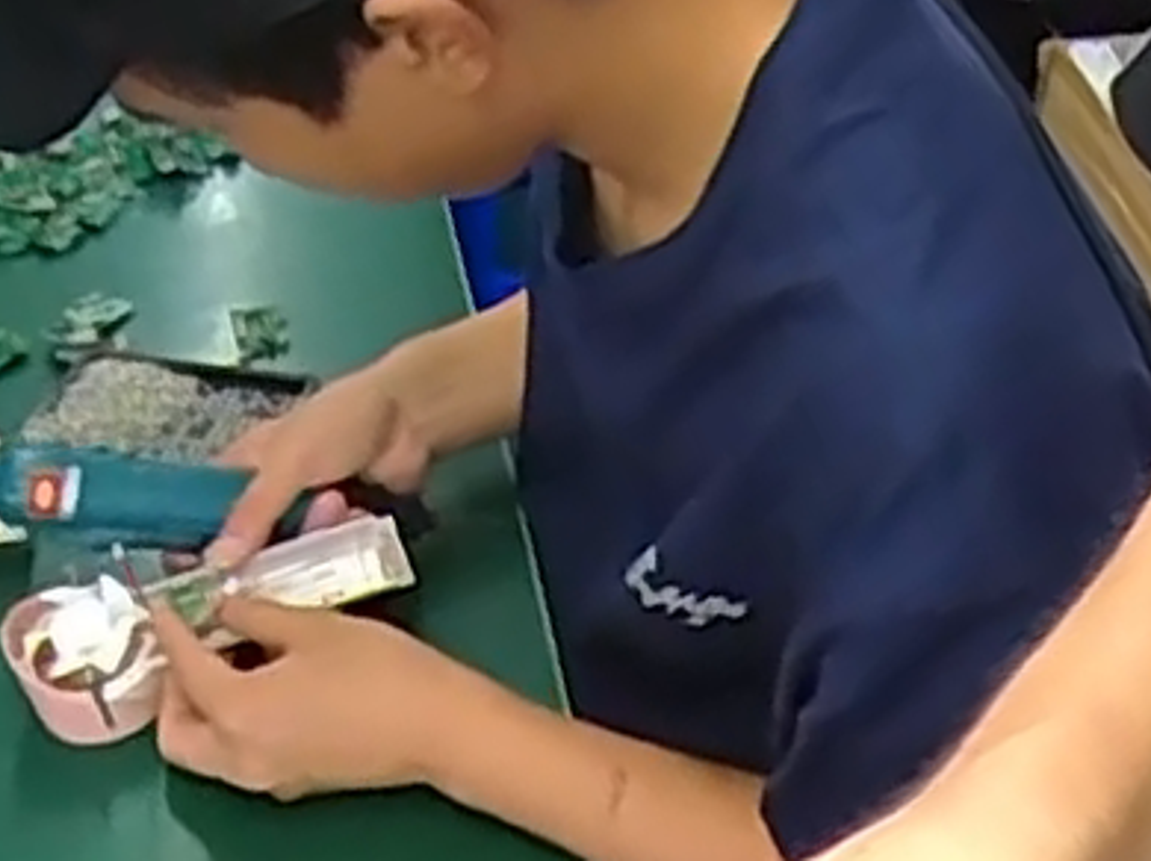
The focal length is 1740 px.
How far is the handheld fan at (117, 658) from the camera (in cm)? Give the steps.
Opposite edges: (15, 679), (415, 575)
Physical size: about 18.8 cm
Apparent size = sqrt((415 - 15)^2 + (679 - 575)^2) = 413 px
Depth = focal length * physical size / apparent size = 1740 * 18.8 / 413 = 79.2 cm
